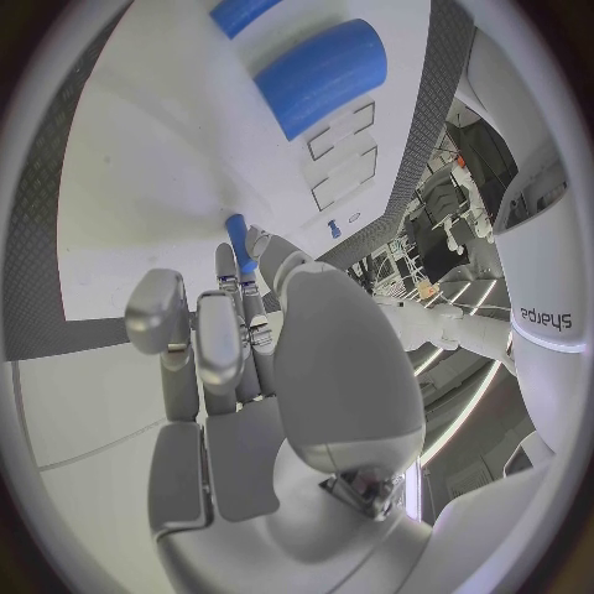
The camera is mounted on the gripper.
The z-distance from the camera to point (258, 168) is 11.2 cm.
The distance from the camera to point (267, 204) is 15.1 cm.
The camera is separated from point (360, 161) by 12.4 cm.
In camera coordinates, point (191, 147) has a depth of 7.3 cm.
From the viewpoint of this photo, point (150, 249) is 11.4 cm away.
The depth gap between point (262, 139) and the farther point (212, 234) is 5.5 cm.
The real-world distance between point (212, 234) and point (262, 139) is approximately 8.7 cm.
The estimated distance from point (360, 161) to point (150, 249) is 19.8 cm.
